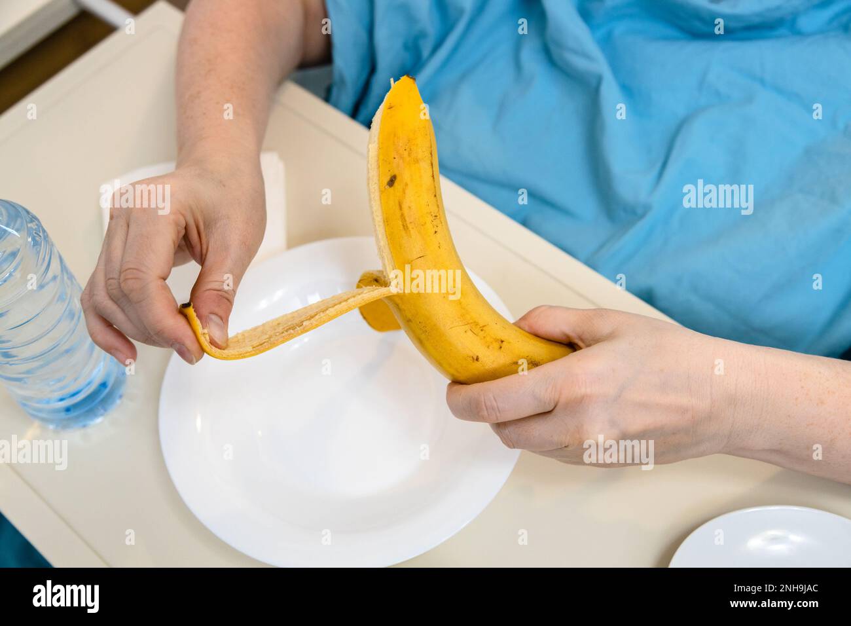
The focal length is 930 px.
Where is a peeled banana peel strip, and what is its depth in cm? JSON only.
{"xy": [283, 323], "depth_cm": 54.3}
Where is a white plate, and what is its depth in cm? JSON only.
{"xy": [325, 431], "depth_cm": 61.9}
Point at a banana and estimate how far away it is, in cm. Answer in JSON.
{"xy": [408, 266], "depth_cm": 56.0}
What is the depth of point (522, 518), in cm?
61.0
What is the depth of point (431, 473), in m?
0.604
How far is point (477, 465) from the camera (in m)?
0.594
